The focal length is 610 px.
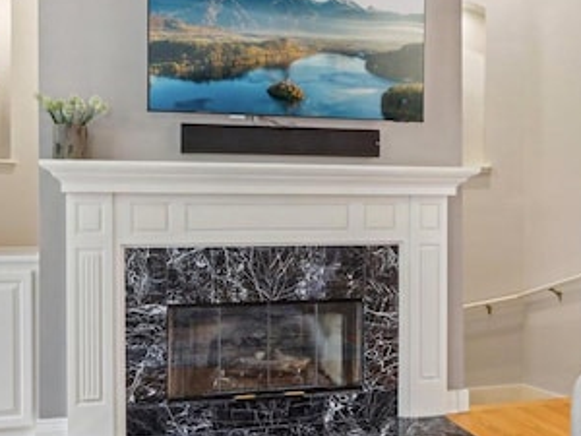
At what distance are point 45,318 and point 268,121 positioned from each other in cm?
155

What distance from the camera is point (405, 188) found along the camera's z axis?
11.2ft

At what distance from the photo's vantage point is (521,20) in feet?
15.6

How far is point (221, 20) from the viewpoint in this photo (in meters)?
3.18

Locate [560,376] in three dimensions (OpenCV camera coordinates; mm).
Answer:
(1877, 1105, 4429)

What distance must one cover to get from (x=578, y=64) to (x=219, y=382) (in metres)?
3.21

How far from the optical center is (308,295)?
11.0 feet

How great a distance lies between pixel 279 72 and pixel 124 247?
4.06 ft

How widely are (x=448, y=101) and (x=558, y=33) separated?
4.64 feet

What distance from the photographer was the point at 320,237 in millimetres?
3329

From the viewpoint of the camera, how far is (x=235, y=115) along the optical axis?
3.25 m

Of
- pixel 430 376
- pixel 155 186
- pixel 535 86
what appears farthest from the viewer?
pixel 535 86

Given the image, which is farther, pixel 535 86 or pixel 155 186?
pixel 535 86

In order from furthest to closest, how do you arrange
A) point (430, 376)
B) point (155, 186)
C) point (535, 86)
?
point (535, 86), point (430, 376), point (155, 186)

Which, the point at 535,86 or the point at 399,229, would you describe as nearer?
the point at 399,229

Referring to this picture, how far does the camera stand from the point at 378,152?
3457 millimetres

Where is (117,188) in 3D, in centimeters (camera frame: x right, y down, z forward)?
(-86, -14, 296)

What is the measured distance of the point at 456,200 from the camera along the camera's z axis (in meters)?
3.70

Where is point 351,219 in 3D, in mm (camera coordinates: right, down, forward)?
(328, 8, 3378)

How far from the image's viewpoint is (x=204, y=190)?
3099mm

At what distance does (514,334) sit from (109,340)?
3.15 metres

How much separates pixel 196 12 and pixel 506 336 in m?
3.33

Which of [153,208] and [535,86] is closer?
[153,208]
